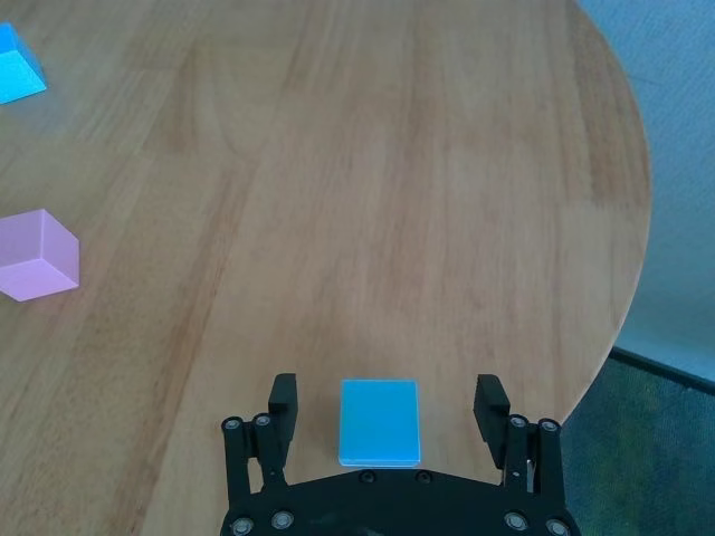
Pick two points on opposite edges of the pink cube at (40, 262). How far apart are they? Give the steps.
True size ≈ 4.4 cm
Opposite edges: (40, 210), (40, 296)
Size in pixels = 296 − 210 = 86 px
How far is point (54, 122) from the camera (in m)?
0.283
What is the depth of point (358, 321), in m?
0.217
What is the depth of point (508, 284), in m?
0.225
